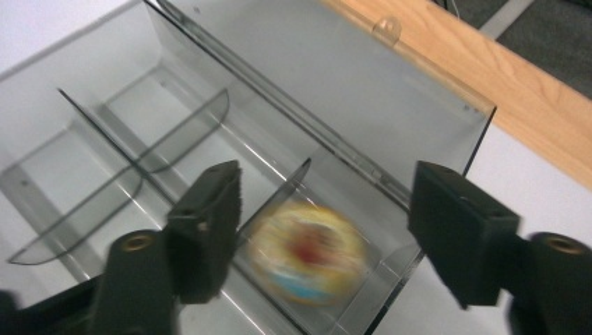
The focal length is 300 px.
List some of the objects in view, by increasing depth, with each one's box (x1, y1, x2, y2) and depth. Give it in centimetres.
round yellow object: [249, 204, 366, 304]; 14.7 cm
clear plastic organizer box: [0, 1, 490, 334]; 17.1 cm

